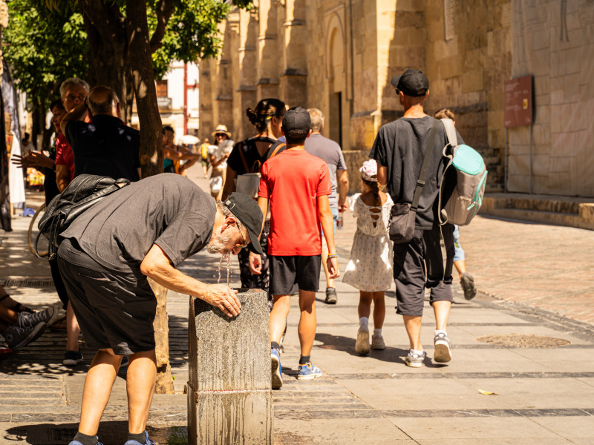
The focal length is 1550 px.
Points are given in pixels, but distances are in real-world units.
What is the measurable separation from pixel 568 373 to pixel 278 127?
291cm

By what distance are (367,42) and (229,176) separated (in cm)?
3349

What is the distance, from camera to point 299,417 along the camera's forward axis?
8.46 metres

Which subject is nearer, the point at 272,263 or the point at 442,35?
the point at 272,263

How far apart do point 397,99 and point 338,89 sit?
1095 centimetres

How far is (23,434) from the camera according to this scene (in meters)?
7.45

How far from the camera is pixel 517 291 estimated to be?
16712 millimetres

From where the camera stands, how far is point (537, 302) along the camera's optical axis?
15669 mm

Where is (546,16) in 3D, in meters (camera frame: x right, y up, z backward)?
(5.24, 4.33, -32.51)

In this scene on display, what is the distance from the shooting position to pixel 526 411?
29.3ft

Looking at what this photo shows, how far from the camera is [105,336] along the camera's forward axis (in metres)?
6.92

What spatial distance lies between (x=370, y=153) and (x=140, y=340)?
466 centimetres

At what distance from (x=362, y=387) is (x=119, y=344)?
11.2 ft

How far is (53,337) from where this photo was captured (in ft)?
40.4

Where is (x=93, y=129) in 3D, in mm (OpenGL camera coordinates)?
(-1303, 596, -9877)

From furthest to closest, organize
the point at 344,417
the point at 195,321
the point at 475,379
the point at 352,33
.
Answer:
the point at 352,33 > the point at 475,379 > the point at 344,417 > the point at 195,321

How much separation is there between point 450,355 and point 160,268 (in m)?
4.93

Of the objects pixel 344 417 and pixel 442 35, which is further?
pixel 442 35

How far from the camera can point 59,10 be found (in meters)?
12.9

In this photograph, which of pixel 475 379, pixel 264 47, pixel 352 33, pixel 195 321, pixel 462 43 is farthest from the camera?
pixel 264 47

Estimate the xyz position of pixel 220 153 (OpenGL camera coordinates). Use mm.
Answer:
(-1232, 1113, -24780)

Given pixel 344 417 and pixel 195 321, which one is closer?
pixel 195 321

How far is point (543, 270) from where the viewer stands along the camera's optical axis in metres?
19.1
